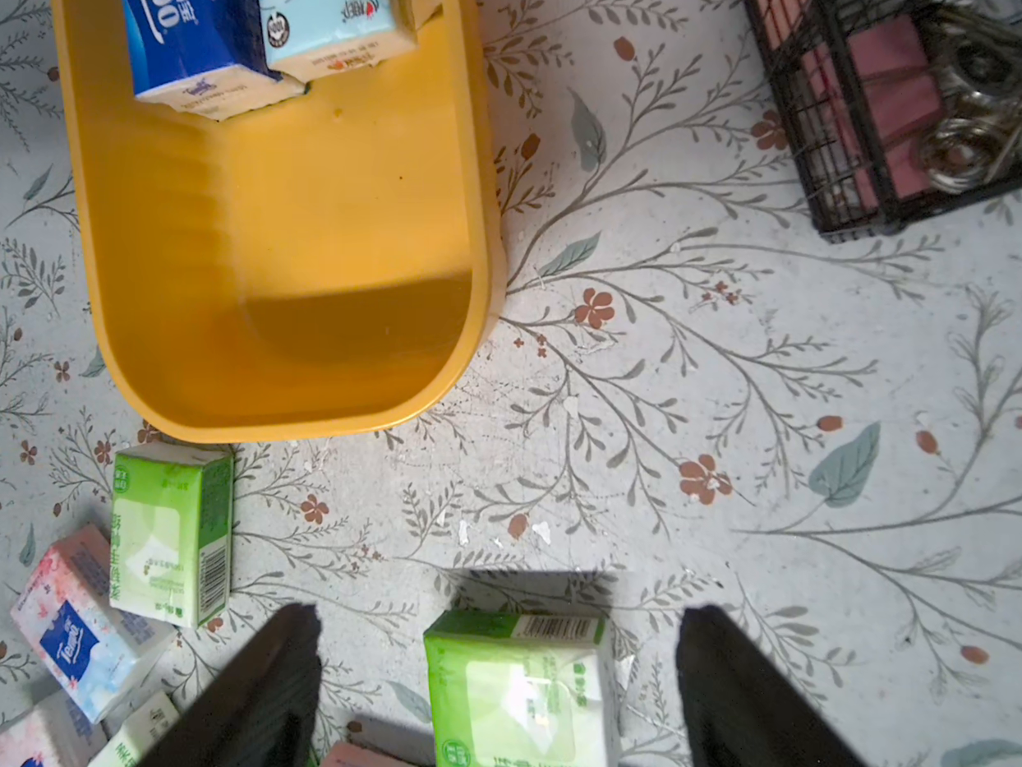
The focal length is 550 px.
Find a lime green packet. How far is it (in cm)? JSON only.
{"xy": [522, 696], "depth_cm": 21.5}
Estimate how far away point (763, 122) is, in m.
0.21
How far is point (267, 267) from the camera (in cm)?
26.7
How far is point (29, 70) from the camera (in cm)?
31.5
